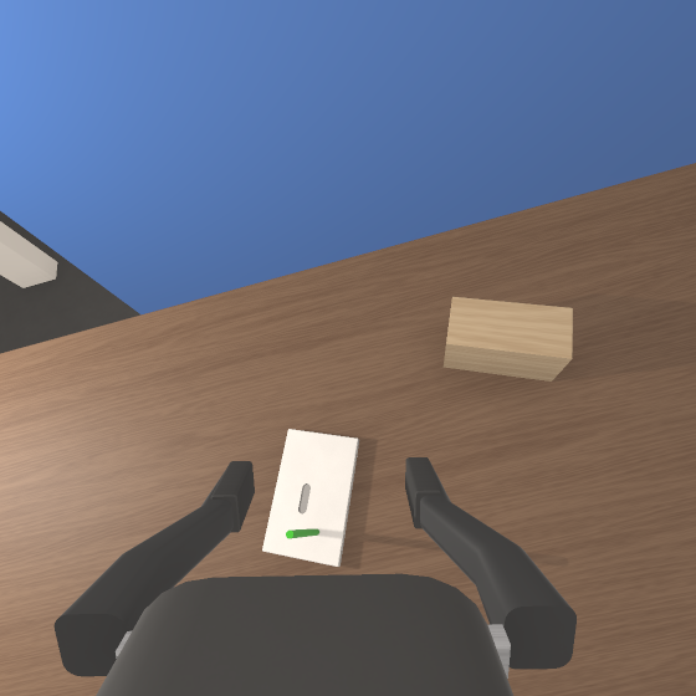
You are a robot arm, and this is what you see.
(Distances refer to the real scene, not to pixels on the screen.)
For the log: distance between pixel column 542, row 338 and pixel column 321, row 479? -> ~0.186 m
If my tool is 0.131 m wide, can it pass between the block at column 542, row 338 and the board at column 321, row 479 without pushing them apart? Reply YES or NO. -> NO
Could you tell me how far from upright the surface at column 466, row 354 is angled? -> ~0°
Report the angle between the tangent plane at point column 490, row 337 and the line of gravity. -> ~90°
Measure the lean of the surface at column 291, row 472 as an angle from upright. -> ~90°
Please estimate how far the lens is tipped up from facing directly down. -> ~24°
